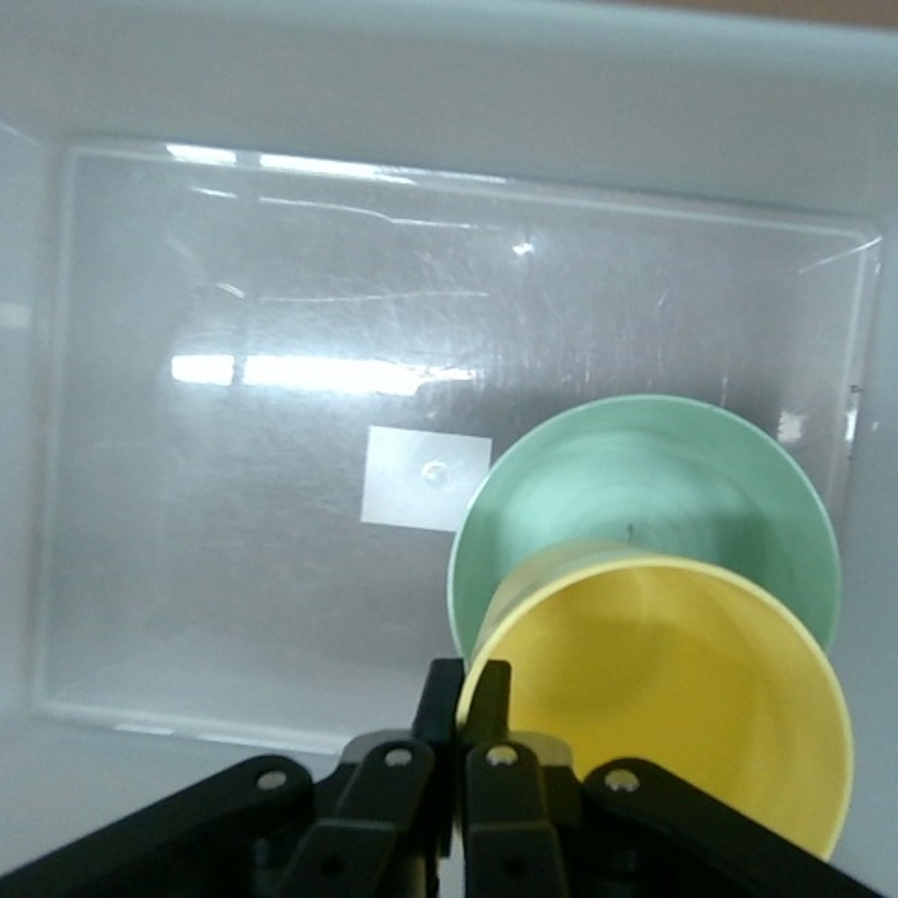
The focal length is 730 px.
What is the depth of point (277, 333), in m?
0.263
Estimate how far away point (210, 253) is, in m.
0.260
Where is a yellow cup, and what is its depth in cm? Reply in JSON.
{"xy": [663, 659], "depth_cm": 21.1}
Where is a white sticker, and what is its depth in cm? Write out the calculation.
Pixel: (425, 476)
Edges: (420, 528), (431, 433)
Apparent size = √((431 - 420)² + (528 - 433)²) = 96 px
True size ≈ 3.5 cm
Distance from the camera = focal length · true size / apparent size = 730 · 3.5 / 96 = 26.6 cm
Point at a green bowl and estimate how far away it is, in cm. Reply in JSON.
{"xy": [670, 476], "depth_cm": 26.5}
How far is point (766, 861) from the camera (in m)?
0.092
